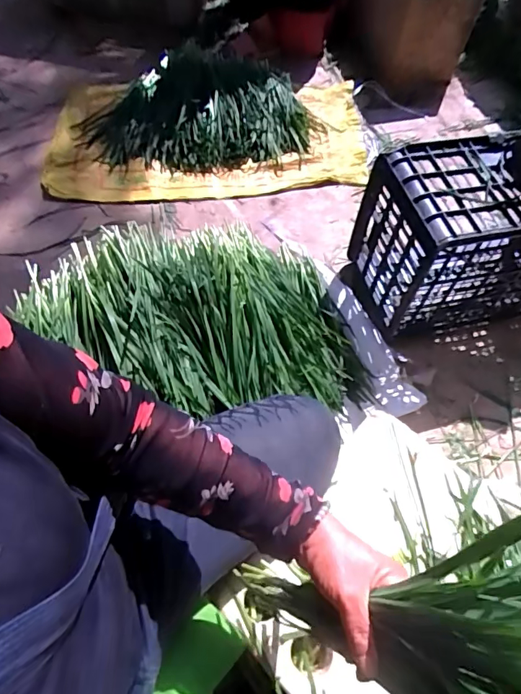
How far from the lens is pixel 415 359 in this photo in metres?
0.999

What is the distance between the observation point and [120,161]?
122.2cm

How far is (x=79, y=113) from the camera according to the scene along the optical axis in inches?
49.20

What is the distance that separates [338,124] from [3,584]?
1.490 m

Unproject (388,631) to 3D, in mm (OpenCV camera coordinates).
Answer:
(94, 209, 330)

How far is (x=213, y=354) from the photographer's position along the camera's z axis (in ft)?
2.691

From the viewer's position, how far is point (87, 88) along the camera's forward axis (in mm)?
1340

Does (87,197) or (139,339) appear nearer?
(139,339)

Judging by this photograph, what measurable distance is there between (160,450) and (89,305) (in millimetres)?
554

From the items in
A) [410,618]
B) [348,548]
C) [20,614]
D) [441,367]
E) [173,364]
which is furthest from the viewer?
[441,367]

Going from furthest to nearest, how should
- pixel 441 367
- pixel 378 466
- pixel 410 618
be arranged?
pixel 441 367 > pixel 378 466 > pixel 410 618

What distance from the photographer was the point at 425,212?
0.809m

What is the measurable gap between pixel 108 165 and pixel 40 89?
37.1cm

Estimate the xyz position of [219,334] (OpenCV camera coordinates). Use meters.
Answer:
(-0.075, -0.024, 0.832)

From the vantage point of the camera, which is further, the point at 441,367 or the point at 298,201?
the point at 298,201

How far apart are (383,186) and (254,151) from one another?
1.777 feet

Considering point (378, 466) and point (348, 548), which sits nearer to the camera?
point (348, 548)

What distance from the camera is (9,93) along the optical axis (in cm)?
128.4

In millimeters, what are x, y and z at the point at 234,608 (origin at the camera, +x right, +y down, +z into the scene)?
(-32, 323, 555)

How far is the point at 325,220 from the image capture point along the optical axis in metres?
1.206

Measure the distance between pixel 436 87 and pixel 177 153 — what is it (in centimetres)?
95.6

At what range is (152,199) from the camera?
1.187 meters

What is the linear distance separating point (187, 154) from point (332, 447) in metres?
0.949
